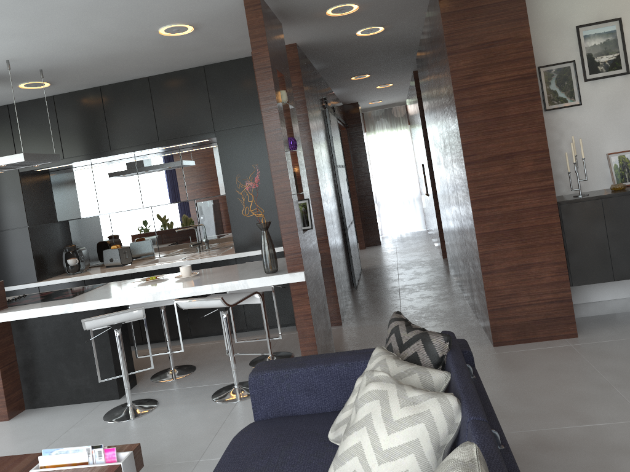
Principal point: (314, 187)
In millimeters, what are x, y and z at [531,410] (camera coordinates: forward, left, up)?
(2736, -1092, -1126)

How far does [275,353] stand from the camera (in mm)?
4293

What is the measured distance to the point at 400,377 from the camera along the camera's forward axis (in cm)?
195

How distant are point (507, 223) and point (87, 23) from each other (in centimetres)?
306

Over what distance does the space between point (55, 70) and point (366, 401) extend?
154 inches

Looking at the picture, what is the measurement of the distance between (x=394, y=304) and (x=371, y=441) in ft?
12.1

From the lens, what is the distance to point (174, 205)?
19.3ft

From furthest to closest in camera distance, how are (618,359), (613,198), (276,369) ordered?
(613,198) → (618,359) → (276,369)

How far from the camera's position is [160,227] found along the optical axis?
233 inches

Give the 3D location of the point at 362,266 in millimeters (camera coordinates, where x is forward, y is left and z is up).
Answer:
(7730, -669, -1123)

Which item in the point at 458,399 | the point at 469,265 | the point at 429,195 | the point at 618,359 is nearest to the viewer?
the point at 458,399

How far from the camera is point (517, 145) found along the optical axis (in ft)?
11.9

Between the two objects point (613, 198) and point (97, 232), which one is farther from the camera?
point (97, 232)

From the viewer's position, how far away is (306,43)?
16.0 ft

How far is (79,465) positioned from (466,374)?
62.5 inches

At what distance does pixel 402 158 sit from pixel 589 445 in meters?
8.55

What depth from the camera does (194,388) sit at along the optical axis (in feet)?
12.7

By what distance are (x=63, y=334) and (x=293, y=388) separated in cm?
228

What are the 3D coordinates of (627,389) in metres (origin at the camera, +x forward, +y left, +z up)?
(2.79, -1.61, -1.04)

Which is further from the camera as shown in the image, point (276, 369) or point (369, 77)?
point (369, 77)

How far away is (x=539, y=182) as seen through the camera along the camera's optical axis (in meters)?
3.63

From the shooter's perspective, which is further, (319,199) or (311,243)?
(319,199)

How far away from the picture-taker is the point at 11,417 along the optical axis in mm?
3840
